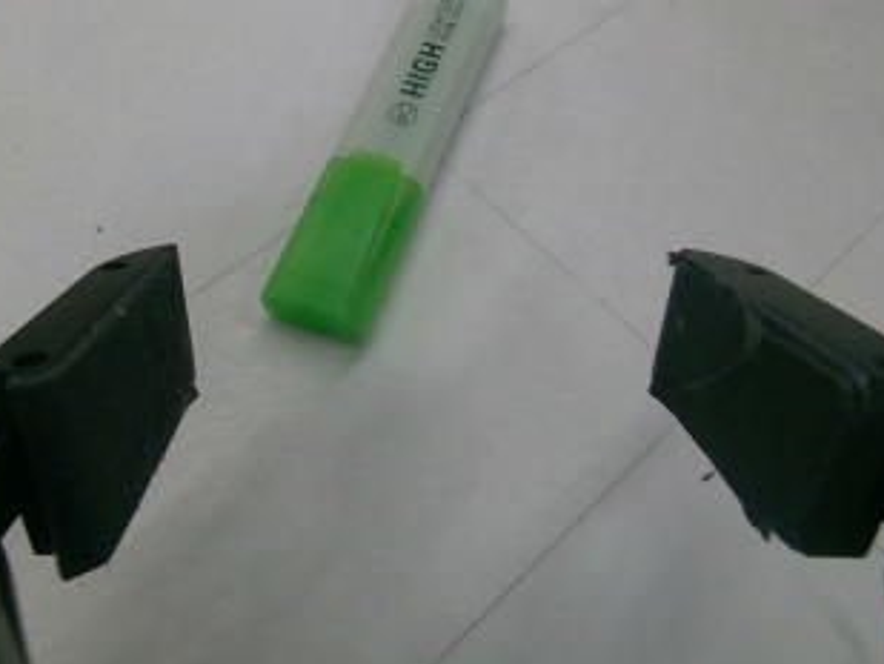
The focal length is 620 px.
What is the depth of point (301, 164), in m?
0.160
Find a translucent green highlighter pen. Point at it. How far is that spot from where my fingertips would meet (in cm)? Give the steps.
Where the fingertips would meet: pixel (411, 316), depth ~ 10.8 cm
Translucent green highlighter pen: pixel (330, 279), depth ~ 13.2 cm
Forward = object depth - fingertip depth = 13.2 - 10.8 = 2.4 cm
Right of the fingertips ~ -1.6 cm
Down from the fingertips ~ -0.9 cm
Distance = sqrt(forward**2 + right**2 + down**2) = sqrt(2.4**2 + (-1.6)**2 + (-0.9)**2) = 3.0 cm
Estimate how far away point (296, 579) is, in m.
0.118
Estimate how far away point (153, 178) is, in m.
0.159
